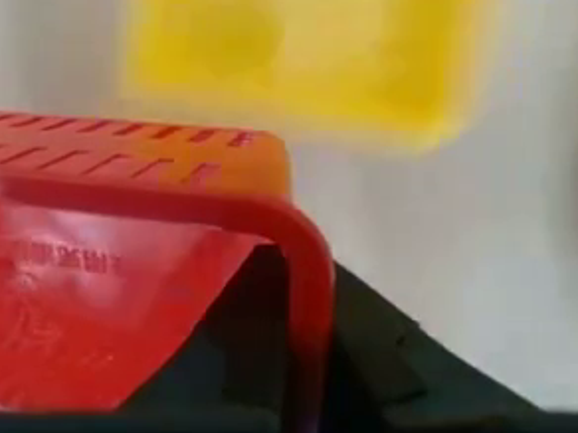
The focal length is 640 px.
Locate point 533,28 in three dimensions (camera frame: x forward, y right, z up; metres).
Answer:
(0.277, 0.102, 0.079)

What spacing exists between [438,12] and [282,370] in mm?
236

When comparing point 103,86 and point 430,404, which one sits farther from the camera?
point 103,86

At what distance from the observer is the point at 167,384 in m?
0.062

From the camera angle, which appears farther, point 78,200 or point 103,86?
point 103,86

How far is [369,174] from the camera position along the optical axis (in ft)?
0.944

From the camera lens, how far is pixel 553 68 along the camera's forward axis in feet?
0.926

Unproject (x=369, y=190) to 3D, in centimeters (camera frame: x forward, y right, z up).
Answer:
(29.0, 3.5, 1.2)

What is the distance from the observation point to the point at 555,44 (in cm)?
27.9

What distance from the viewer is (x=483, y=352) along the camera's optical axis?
31.7 cm

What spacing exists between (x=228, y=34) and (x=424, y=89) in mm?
87

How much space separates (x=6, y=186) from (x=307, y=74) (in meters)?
0.208

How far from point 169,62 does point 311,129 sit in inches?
2.66

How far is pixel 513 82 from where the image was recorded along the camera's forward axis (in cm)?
28.2

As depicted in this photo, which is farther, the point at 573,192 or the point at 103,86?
the point at 573,192

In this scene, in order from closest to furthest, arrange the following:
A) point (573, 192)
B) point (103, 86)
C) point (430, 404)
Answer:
1. point (430, 404)
2. point (103, 86)
3. point (573, 192)

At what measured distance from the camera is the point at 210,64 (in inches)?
10.53

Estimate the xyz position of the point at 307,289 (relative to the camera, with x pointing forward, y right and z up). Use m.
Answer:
(0.078, 0.002, -0.009)

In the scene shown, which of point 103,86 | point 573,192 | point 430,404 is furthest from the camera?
point 573,192

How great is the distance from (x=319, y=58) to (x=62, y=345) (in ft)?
0.538

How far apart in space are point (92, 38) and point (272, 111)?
0.271 feet

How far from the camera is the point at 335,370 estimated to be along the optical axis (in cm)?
7.4

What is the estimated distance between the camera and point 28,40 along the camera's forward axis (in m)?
0.258
